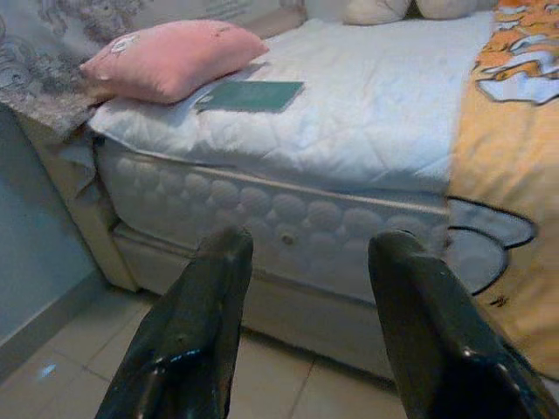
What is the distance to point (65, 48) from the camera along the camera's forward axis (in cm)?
83.5

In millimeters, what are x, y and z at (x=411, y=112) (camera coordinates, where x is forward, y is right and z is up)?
(605, 219, 170)

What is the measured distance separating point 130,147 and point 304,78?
41.9 centimetres

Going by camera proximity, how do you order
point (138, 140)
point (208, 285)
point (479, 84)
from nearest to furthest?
point (208, 285)
point (479, 84)
point (138, 140)

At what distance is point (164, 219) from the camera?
831 millimetres

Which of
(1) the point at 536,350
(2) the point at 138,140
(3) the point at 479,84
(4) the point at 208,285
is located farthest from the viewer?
(2) the point at 138,140

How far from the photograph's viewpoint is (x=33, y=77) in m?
0.789

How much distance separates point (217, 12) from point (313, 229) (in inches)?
37.58

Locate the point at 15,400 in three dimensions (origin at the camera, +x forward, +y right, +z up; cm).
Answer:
(89.2, -67.7, -47.6)

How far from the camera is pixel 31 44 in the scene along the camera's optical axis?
777mm

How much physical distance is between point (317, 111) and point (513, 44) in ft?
1.658

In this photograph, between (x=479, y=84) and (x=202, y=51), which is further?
(x=202, y=51)

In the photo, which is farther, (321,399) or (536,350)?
(321,399)

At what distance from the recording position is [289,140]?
0.612m

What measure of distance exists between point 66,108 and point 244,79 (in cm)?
41.5

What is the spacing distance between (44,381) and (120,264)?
344 mm

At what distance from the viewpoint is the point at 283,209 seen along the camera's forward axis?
2.062 ft

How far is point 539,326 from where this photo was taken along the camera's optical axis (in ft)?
1.519

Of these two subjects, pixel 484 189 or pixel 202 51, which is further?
pixel 202 51

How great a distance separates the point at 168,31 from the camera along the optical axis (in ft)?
2.651

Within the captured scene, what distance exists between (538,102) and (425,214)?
0.230 meters

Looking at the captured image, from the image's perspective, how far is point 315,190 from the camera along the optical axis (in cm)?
58.4

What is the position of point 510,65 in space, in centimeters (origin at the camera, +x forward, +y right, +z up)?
(64.0, 41.2, 26.5)
